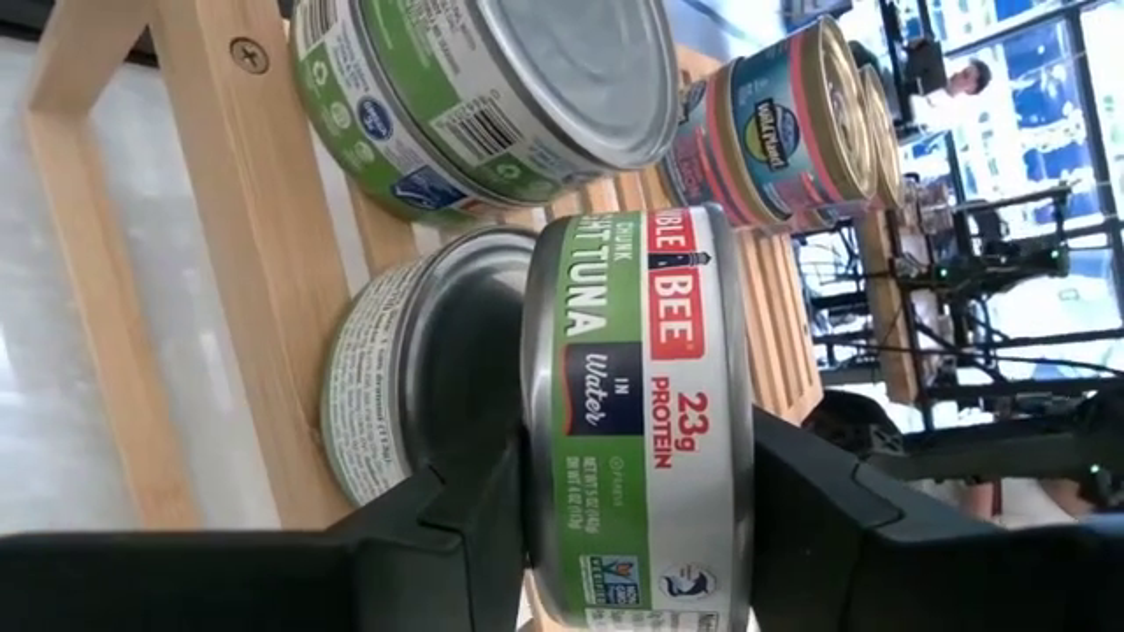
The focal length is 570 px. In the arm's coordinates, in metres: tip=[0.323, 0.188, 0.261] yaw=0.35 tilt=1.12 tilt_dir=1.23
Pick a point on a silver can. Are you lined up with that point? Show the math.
Silver can: pixel (413, 380)
Where the gripper would land if lowered straight down: (152, 502)
Error right in the picture: about -0.026 m (measured in the arm's xy plane; from this camera angle, the point appears right of the landing spot)
Error up in the picture: about 0.007 m
Picture right, in the arm's axes = (cos(yaw), sin(yaw)) = (cos(0.35), sin(0.35)) = (0.939, 0.343)
Picture up, in the arm's axes = (-sin(yaw), cos(yaw)) = (-0.343, 0.939)
Move = error right * picture right + error up * picture up = -0.026 * (0.939, 0.343) + 0.007 * (-0.343, 0.939) = (-0.027, -0.002) m
Goal = tip + move = (0.323, 0.188) + (-0.027, -0.002) = (0.296, 0.186) m
Distance to move = sqrt((-0.027)^2 + (-0.002)^2) = 0.027 m
Lined up (within 0.02 m)? 0.027 >= 0.02, so no
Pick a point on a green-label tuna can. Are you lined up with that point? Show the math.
Green-label tuna can: pixel (636, 422)
Where the gripper would land if lowered straight down: (152, 502)
Error right in the picture: about -0.024 m (measured in the arm's xy plane; from this camera angle, the point appears right of the landing spot)
Error up in the picture: about -0.007 m (measured in the arm's xy plane; from this camera angle, the point appears above the landing spot)
Picture right, in the arm's axes = (cos(yaw), sin(yaw)) = (cos(0.35), sin(0.35)) = (0.939, 0.343)
Picture up, in the arm's axes = (-sin(yaw), cos(yaw)) = (-0.343, 0.939)
Move = error right * picture right + error up * picture up = -0.024 * (0.939, 0.343) + (-0.007) * (-0.343, 0.939) = (-0.020, -0.015) m
Goal = tip + move = (0.323, 0.188) + (-0.020, -0.015) = (0.303, 0.173) m
Distance to move = sqrt((-0.020)^2 + (-0.015)^2) = 0.025 m
Lined up (within 0.02 m)? 0.025 >= 0.02, so no
